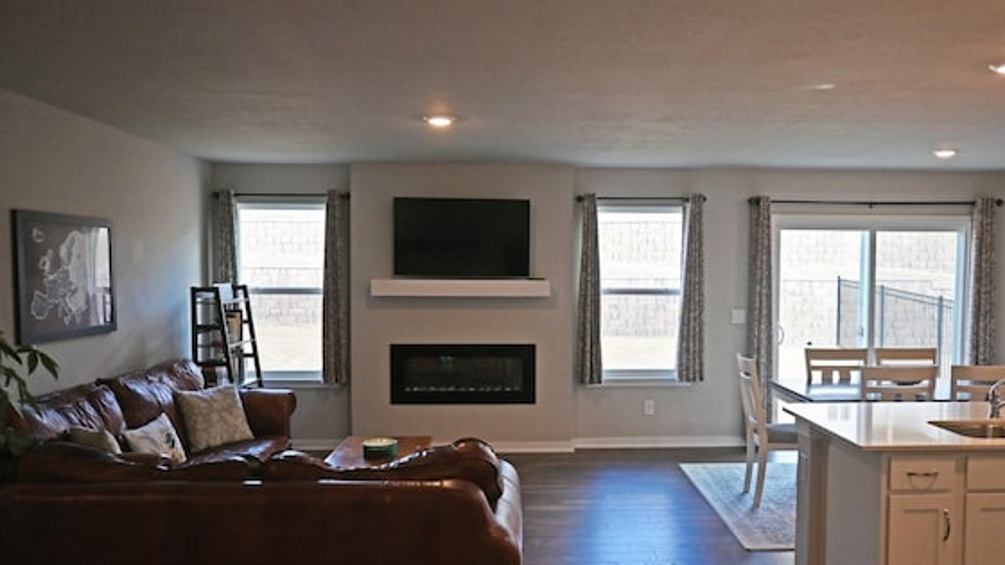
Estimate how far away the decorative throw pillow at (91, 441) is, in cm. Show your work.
Opposite edges: (67, 434), (120, 448)
Real size ≈ 24.6 cm
Size in pixels = √((120 − 67)² + (448 − 434)²) = 55 px
Focal length ≈ 690 px
Distance from the camera = focal length × real size ÷ size in pixels = 690 × 24.6 ÷ 55 = 308.6 cm
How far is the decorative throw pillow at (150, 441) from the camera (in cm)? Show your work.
Opposite edges: (160, 413), (183, 462)
Real size ≈ 29.5 cm
Size in pixels = √((183 − 160)² + (462 − 413)²) = 54 px
Distance from the camera = focal length × real size ÷ size in pixels = 690 × 29.5 ÷ 54 = 376.9 cm
